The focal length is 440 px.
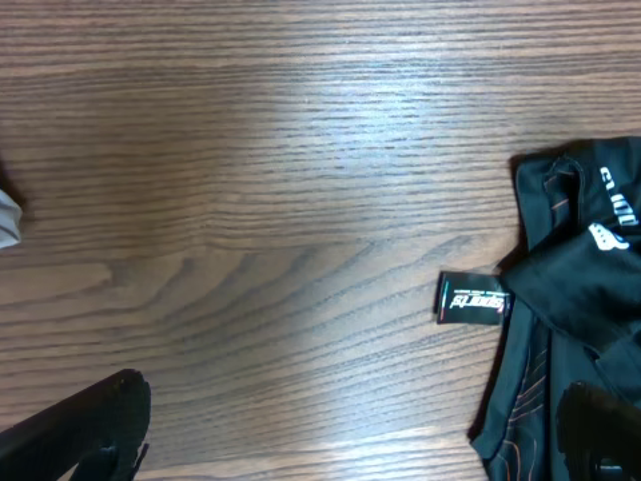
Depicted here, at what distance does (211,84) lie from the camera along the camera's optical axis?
207 mm

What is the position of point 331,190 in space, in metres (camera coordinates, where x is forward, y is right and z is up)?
(0.222, 0.006, 0.026)

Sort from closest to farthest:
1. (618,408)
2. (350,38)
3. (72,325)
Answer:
(618,408), (350,38), (72,325)

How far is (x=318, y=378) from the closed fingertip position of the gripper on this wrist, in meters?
0.158

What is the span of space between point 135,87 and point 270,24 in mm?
68

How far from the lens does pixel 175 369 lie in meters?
0.239

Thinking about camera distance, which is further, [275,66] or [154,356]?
[154,356]

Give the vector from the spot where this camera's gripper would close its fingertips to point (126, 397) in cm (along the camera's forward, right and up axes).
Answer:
(-0.5, -4.6, 0.2)

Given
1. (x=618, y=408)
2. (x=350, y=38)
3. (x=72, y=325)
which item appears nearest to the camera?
(x=618, y=408)

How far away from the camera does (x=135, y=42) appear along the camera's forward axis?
0.201 m

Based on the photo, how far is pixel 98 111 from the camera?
0.207 metres

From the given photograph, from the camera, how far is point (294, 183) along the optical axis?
0.723 ft

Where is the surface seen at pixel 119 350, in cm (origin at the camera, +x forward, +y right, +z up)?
(23.4, -10.4, -5.7)

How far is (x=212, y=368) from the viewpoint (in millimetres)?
240

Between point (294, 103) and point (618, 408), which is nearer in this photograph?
point (618, 408)

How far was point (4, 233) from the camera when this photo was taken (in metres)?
0.193

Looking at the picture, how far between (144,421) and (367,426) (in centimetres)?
18.5

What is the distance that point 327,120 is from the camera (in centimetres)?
21.4

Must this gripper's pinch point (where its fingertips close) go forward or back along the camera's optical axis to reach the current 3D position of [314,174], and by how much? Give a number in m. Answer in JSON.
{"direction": "forward", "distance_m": 0.125}

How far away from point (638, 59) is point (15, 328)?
0.351 m

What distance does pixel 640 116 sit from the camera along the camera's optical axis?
224 millimetres

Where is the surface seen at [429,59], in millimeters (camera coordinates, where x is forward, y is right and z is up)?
(210, 54, 89)

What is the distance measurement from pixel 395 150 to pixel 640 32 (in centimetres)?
14.5

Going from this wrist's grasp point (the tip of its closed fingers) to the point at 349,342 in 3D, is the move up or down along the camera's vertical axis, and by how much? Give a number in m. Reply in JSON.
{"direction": "down", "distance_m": 0.023}

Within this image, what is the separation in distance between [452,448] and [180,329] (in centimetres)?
17.9

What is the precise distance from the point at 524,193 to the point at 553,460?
172 mm

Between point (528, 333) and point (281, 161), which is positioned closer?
point (281, 161)
